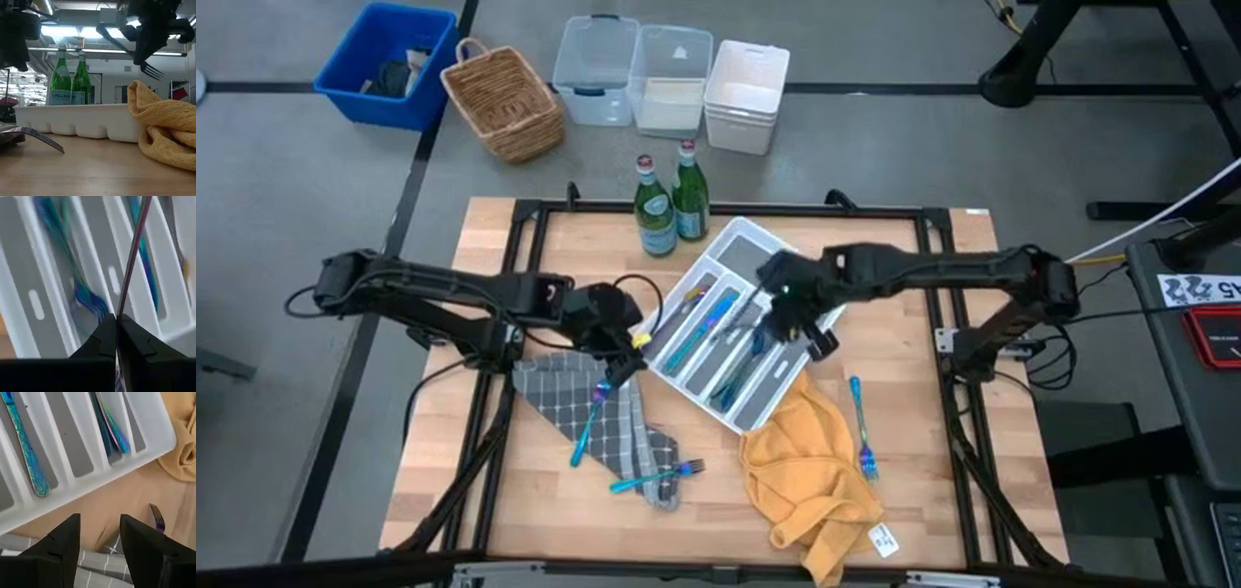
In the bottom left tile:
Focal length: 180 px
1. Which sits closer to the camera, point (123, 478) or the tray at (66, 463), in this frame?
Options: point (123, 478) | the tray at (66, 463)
the tray at (66, 463)
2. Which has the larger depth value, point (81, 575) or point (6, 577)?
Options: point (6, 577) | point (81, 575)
point (81, 575)
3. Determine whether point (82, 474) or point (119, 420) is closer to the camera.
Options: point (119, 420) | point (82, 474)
point (82, 474)
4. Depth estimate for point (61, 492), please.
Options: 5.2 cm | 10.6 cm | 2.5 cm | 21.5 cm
21.5 cm
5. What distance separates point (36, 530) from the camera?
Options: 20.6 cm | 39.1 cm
20.6 cm
